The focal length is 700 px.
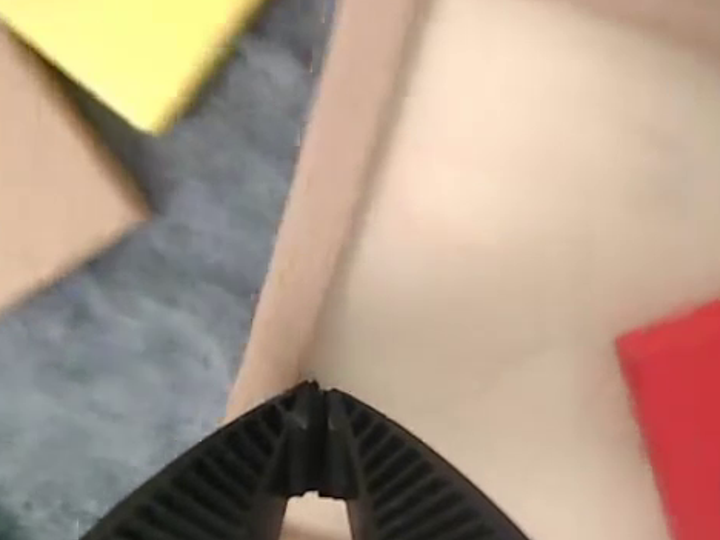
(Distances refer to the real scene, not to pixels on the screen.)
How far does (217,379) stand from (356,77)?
58mm

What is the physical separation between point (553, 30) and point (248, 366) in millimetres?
72

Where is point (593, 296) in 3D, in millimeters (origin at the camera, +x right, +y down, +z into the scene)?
(40, 4, 121)

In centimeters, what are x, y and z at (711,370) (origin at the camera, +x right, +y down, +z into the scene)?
(6.0, 1.7, 12.2)

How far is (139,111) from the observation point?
102mm

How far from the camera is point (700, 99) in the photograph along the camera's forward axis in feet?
0.36

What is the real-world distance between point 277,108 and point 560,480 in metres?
0.09

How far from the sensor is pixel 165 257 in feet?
0.39

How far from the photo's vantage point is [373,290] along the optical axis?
12.0 cm

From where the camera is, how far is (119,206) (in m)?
0.11

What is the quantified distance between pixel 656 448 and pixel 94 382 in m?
0.10

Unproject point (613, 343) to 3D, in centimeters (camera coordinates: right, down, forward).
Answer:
(4.4, 1.3, 12.3)

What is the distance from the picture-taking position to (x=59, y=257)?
10.9 centimetres

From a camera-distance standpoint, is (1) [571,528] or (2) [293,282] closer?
(2) [293,282]

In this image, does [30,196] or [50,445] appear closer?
[30,196]

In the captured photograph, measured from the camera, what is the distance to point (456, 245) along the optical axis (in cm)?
11.8

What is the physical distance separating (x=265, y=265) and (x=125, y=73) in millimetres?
38

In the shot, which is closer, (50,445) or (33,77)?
(33,77)

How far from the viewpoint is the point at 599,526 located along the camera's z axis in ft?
0.44

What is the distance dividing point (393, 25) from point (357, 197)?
27 mm

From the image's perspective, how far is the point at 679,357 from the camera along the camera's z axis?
0.397ft
